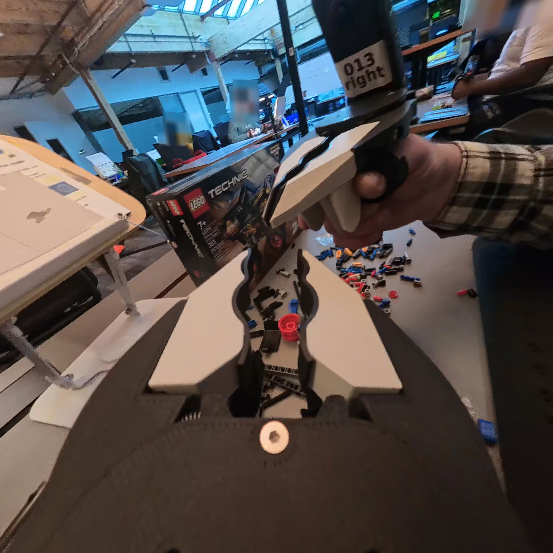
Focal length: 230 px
Of pixel x=308, y=113 and pixel x=6, y=359, the one in front from the camera's view is pixel x=6, y=359.
From the viewpoint of this photo, pixel x=541, y=126 is 0.38 meters away.
The distance from the camera to pixel x=232, y=297 comes out to 0.09 meters.
distance from pixel x=436, y=76 to pixel x=52, y=1 is roughly 6.09 meters
Between pixel x=4, y=429 and pixel x=308, y=113, the distance is 6.03 meters.
The real-world distance between pixel x=232, y=297 and pixel x=6, y=359 is approximately 1.48 meters.
From the camera's viewpoint, the farther of pixel x=52, y=1 and pixel x=4, y=429 is pixel x=52, y=1.
In camera coordinates, pixel x=436, y=76 has a depth of 3.39 meters.
